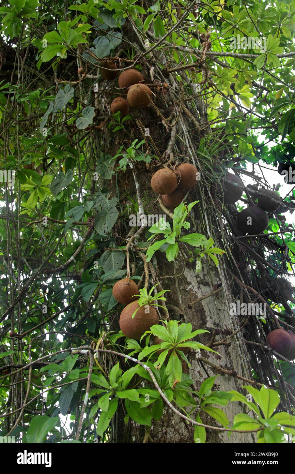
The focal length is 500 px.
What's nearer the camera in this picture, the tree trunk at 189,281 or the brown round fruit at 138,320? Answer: brown round fruit
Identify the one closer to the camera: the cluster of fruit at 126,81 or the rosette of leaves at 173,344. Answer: rosette of leaves
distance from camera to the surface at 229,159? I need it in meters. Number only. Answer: 3.35
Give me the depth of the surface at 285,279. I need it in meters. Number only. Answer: 3.34
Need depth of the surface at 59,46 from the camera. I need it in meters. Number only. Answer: 2.71
